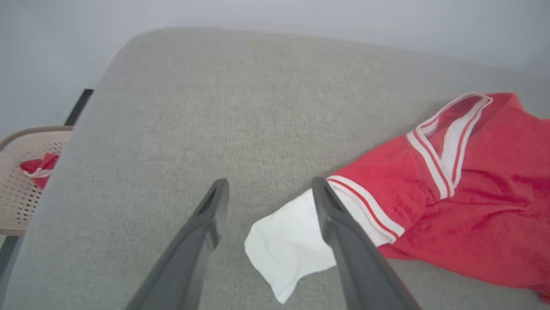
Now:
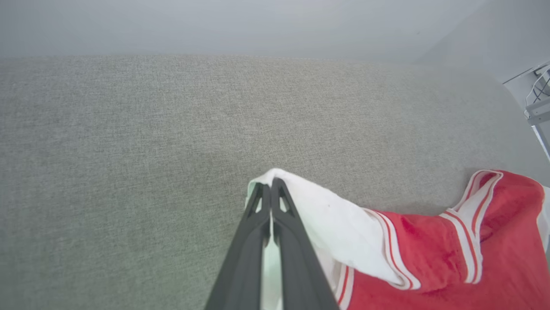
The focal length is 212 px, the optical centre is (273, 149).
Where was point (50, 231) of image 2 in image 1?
[270, 82]
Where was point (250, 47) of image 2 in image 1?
[349, 40]
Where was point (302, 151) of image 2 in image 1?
[399, 71]
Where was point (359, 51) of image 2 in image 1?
[435, 44]
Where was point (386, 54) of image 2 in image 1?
[460, 47]
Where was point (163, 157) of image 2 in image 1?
[320, 63]
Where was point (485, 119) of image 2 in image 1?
out of view
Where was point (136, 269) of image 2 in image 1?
[312, 101]
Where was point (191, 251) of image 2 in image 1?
[340, 100]
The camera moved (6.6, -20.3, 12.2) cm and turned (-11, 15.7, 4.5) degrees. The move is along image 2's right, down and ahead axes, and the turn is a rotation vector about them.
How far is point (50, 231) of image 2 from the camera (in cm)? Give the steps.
In image 1: (270, 82)
Lens distortion: too large to triangulate
Depth by eye ≈ 14.0 cm
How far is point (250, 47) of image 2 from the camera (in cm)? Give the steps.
In image 1: (349, 40)
Lens distortion: small
Corrected for the turn = (349, 40) rotated by (11, -15.7, -4.5) degrees = (282, -14)
Parallax in y = -14 - 47 = -61 px
Pixels from centre = -14 - 149 = -163 px
Depth = (focal length · move down - pixels from centre · move ahead) / parallax = (212 · (-20.3) - (-163) · 12.2) / (-61) = (-4303.6 - (-1988.6)) / (-61) = -2315 / (-61) = 38.0 cm
